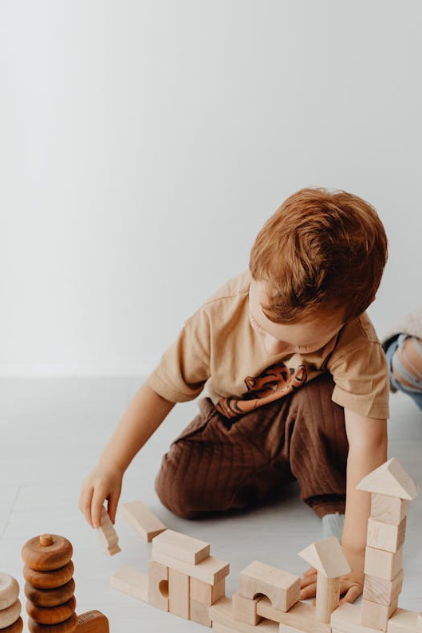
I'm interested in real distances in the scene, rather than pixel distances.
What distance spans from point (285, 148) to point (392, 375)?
1.52 ft

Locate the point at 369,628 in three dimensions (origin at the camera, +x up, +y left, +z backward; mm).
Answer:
(-277, -141, -750)

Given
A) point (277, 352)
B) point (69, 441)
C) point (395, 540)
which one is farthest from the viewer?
point (69, 441)

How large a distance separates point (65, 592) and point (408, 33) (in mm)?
1133

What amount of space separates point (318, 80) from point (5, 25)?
528 mm

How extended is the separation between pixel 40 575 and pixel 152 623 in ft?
0.66

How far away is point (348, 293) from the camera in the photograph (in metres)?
0.82

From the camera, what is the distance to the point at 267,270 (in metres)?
0.81

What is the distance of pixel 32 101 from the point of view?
149 cm

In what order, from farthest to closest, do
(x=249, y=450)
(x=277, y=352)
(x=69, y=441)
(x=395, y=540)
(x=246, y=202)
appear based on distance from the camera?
(x=246, y=202), (x=69, y=441), (x=249, y=450), (x=277, y=352), (x=395, y=540)

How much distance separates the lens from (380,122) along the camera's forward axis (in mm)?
1519

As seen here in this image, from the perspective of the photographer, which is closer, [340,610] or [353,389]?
[340,610]

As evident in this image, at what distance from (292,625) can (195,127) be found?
0.95 meters

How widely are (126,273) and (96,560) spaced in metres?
0.70

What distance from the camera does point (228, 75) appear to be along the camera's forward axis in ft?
4.88

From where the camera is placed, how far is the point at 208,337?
0.99m

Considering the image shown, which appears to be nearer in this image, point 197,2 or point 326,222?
point 326,222

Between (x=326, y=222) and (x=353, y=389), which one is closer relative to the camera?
(x=326, y=222)

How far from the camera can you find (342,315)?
0.84 metres

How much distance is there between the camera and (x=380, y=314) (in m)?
1.62

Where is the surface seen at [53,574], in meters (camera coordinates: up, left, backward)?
(-0.21, 0.13, -0.71)

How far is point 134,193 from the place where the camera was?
60.5 inches

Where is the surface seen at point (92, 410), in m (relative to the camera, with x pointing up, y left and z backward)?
(-0.16, 0.20, -1.44)
